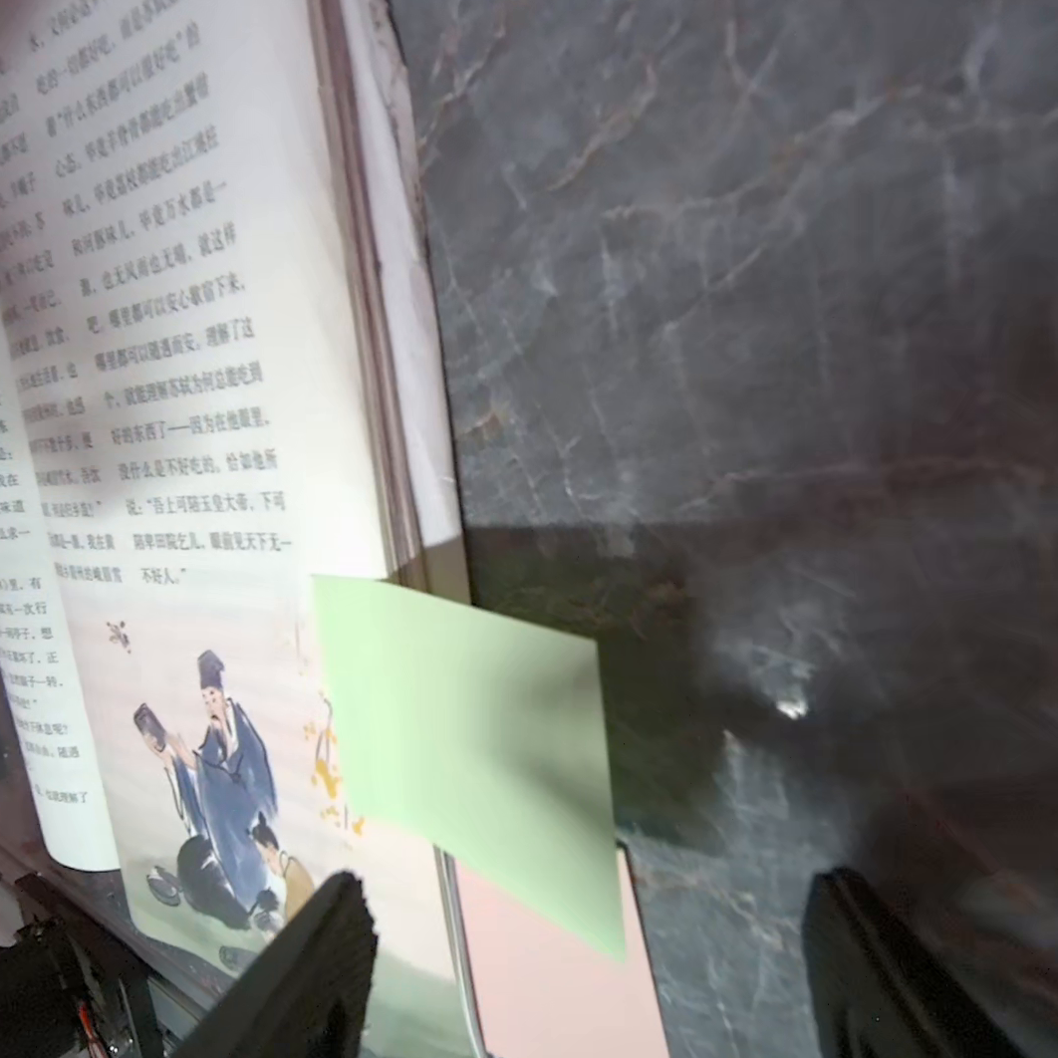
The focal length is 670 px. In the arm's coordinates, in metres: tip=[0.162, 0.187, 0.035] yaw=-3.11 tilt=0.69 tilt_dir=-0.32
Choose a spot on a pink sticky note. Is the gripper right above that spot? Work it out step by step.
Pink sticky note: pixel (569, 1003)
Where the gripper would land: (681, 814)
Offset right in the image ≈ -0.024 m
Offset up in the image ≈ -0.053 m
Image right, in the arm's axes = (cos(yaw), sin(yaw)) = (cos(-3.11), sin(-3.11)) = (-1.000, -0.032)
Image up, in the arm's axes = (-sin(yaw), cos(yaw)) = (0.032, -1.000)
Move = offset right × image right + offset up × image up = -0.024 × (-1.000, -0.032) + (-0.053) × (0.032, -1.000) = (0.022, 0.054) m
Goal = tip + move = (0.162, 0.187) + (0.022, 0.054) = (0.184, 0.241) m
Length of the move = √(0.022² + 0.054²) = 0.058 m
Lined up (within 0.02 m)? 0.058 ≥ 0.02, so no
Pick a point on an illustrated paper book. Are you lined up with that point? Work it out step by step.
Illustrated paper book: pixel (144, 148)
Where the gripper would land: (681, 814)
Offset right in the image ≈ -0.124 m
Offset up in the image ≈ 0.111 m
Image right, in the arm's axes = (cos(yaw), sin(yaw)) = (cos(-3.11), sin(-3.11)) = (-1.000, -0.032)
Image up, in the arm's axes = (-sin(yaw), cos(yaw)) = (0.032, -1.000)
Move = offset right × image right + offset up × image up = -0.124 × (-1.000, -0.032) + 0.111 × (0.032, -1.000) = (0.128, -0.107) m
Goal = tip + move = (0.162, 0.187) + (0.128, -0.107) = (0.290, 0.080) m
Length of the move = √(0.128² + (-0.107)²) = 0.167 m
Lined up (within 0.02 m)? 0.167 ≥ 0.02, so no
